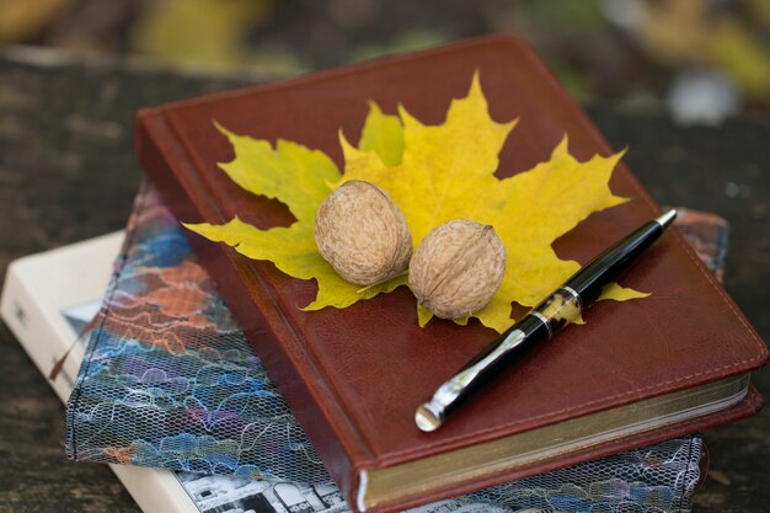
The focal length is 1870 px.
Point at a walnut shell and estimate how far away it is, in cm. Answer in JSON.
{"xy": [363, 234], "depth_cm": 70.5}
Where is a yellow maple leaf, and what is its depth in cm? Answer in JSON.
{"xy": [426, 201], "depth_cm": 75.0}
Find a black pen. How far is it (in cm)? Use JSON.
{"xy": [540, 322], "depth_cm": 69.6}
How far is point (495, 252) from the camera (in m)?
0.697
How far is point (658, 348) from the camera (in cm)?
71.1
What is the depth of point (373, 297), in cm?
72.3
